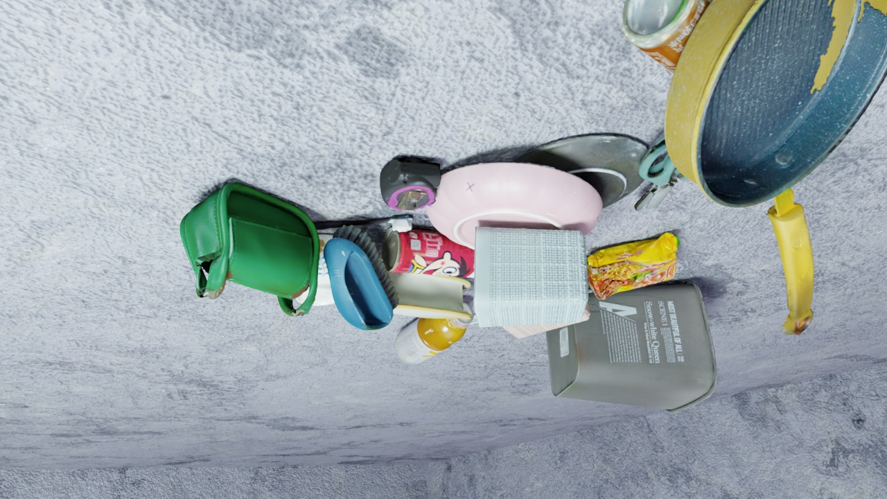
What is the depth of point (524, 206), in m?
0.66
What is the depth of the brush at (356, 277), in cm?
72.5
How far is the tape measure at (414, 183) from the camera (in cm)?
62.9
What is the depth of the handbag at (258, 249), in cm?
63.6
